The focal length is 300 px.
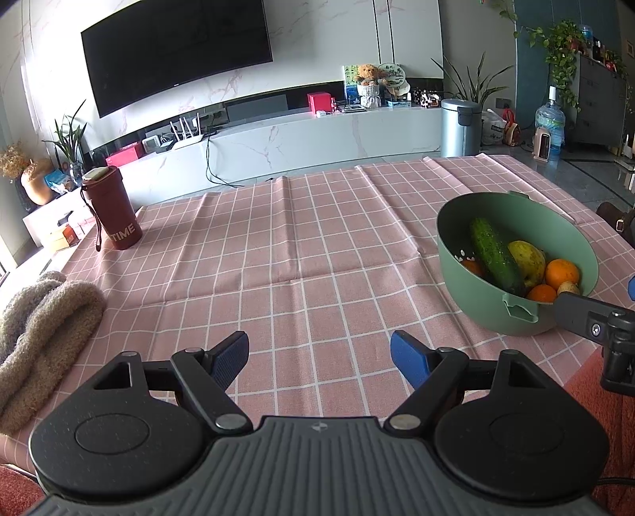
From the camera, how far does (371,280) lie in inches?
13.79

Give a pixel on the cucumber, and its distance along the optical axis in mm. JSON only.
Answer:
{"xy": [494, 254], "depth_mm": 253}

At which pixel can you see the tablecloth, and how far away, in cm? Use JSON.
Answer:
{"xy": [298, 246], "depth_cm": 42.0}

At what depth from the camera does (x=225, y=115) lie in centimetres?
170.8

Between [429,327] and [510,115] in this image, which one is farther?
[510,115]

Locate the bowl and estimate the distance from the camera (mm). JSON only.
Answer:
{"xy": [496, 206], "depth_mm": 329}

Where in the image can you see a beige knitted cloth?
(44,314)

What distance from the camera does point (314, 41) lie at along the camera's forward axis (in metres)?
1.460

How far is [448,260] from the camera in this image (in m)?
0.251

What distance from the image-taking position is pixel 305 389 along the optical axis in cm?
25.0

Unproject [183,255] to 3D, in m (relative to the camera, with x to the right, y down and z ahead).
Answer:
(-0.217, -0.015, 0.441)

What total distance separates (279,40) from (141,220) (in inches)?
60.59

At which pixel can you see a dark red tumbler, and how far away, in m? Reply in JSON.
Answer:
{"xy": [113, 208], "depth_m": 0.446}

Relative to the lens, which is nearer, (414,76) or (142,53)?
(142,53)

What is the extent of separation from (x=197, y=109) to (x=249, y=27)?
637mm

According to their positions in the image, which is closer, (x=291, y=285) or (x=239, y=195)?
(x=291, y=285)

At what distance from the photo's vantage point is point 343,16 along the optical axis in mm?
1366

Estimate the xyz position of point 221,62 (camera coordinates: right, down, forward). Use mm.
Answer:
(-575, -1193, 1381)

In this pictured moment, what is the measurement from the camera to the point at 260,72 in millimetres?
1547

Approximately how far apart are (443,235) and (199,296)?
12.07 inches

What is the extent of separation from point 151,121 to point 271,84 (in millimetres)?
847

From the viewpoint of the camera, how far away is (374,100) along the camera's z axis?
1655mm
